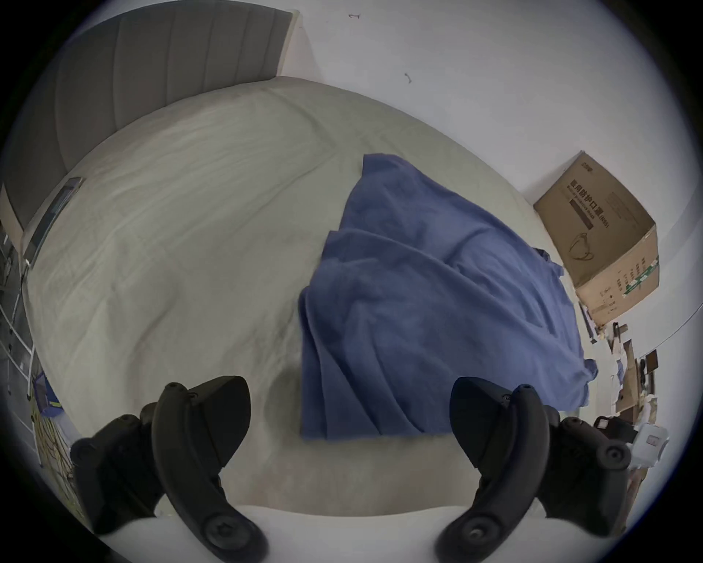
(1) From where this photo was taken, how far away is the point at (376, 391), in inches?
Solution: 4.9 inches.
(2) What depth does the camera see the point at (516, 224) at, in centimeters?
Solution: 43.2 centimeters.
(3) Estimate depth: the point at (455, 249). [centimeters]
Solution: 23.1 centimeters.
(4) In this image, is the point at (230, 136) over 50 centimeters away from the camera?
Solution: No.
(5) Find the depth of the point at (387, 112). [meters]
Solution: 0.571 meters.
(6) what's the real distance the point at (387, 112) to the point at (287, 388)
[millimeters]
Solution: 827 millimeters.
